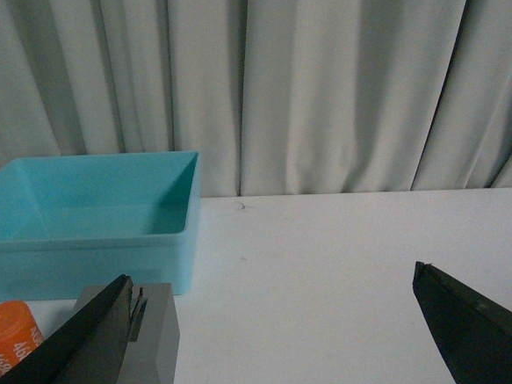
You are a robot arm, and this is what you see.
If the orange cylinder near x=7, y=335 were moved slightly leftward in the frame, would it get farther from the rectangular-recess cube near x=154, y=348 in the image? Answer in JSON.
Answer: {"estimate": "yes"}
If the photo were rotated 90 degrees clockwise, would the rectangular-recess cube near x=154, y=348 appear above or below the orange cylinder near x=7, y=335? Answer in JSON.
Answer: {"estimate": "below"}
